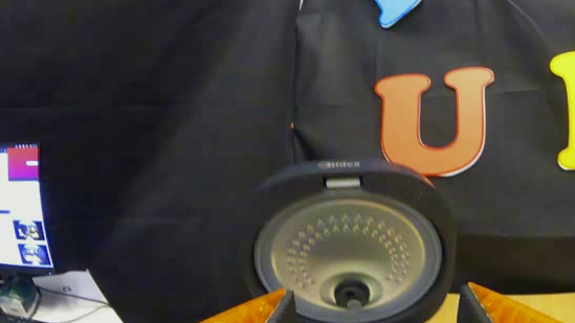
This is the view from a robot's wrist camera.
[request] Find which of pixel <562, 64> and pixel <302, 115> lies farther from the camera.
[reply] Farther: pixel <302, 115>
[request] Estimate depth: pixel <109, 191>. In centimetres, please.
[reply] 78.0 cm.
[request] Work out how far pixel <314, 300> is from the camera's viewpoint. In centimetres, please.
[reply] It's about 35.1 cm away.
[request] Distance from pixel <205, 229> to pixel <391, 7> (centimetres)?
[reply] Straight line: 87.3 cm.
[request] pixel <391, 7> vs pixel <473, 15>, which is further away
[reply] Farther: pixel <391, 7>
